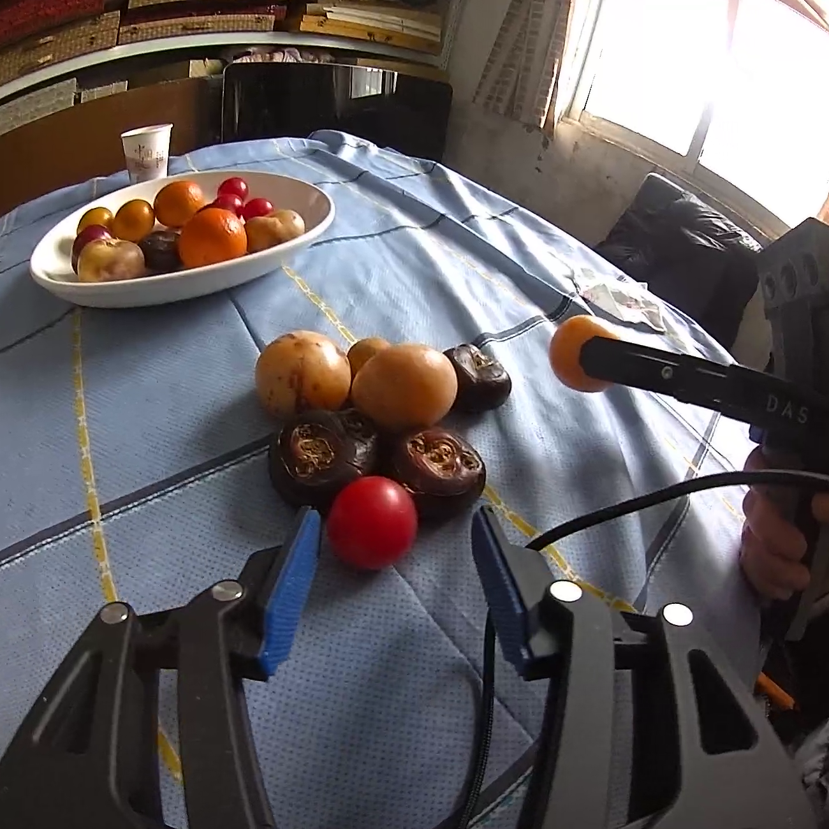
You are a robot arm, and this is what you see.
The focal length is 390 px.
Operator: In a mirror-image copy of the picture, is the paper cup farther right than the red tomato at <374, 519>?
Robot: Yes
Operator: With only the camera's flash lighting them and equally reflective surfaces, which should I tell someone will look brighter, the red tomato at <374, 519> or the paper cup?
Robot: The red tomato
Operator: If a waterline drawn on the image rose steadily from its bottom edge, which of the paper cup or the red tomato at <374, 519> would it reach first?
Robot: The red tomato
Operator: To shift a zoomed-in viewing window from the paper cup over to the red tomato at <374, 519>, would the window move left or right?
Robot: Right
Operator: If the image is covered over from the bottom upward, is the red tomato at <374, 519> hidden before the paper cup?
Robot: Yes
